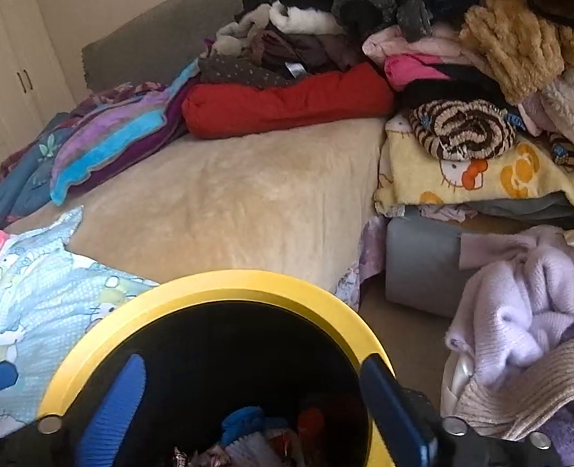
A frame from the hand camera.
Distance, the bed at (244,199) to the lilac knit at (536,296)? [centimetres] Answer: approx 42.7 centimetres
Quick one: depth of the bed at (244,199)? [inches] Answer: Looks like 19.2 inches.
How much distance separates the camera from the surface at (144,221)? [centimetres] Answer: The camera is 49.3 centimetres from the surface at (144,221).
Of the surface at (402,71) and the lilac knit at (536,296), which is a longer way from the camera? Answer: The surface at (402,71).
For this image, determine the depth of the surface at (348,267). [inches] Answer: 26.1 inches, roughly.
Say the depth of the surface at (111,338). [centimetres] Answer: Somewhere near 25.5 centimetres.
